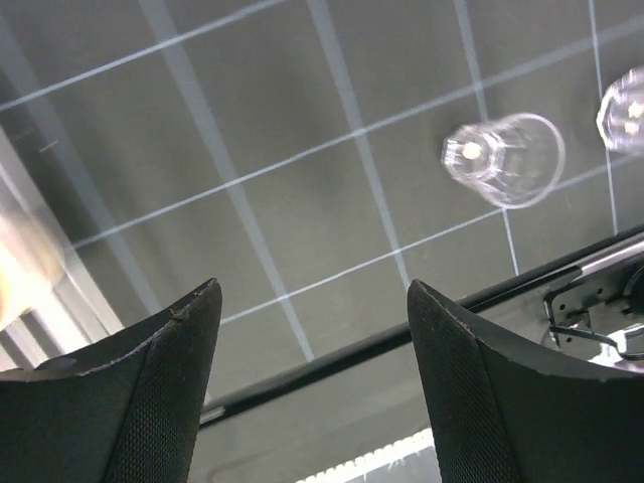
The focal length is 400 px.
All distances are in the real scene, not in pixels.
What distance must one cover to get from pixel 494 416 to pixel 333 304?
0.28 metres

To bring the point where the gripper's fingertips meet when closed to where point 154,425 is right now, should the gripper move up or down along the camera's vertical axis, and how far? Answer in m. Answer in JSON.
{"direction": "down", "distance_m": 0.023}

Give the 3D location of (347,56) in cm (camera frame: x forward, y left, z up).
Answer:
(29.8, -1.9, 14.2)

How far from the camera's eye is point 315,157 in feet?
1.04

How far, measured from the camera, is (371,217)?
0.34 metres

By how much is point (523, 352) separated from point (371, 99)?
0.27 m

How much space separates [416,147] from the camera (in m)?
0.33

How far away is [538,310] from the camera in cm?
38.8

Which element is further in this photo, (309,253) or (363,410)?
(363,410)

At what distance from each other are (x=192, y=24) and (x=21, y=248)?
186mm

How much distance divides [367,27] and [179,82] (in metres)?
0.15

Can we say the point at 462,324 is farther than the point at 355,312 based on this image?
No

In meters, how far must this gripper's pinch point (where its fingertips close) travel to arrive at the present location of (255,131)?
0.19

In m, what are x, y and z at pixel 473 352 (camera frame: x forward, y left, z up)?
(0.088, -0.034, -0.024)

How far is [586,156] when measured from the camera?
0.35 meters

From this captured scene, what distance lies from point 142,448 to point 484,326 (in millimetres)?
84

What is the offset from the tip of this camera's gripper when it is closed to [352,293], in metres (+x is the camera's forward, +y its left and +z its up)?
(0.208, -0.030, -0.027)

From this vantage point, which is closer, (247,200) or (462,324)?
(462,324)

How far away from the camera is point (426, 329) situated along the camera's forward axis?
0.413ft

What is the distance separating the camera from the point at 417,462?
0.42 meters

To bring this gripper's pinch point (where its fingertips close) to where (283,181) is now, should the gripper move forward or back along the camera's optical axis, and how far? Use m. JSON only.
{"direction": "forward", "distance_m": 0.170}

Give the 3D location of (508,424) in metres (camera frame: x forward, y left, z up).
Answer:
(0.072, -0.034, -0.033)

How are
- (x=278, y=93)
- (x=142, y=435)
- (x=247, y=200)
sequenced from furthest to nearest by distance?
(x=247, y=200), (x=278, y=93), (x=142, y=435)

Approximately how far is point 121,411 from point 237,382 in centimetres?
31.3

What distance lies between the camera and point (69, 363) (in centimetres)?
7.5

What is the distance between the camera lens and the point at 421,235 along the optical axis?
13.78 inches

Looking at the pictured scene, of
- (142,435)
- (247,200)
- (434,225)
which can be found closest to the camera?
(142,435)
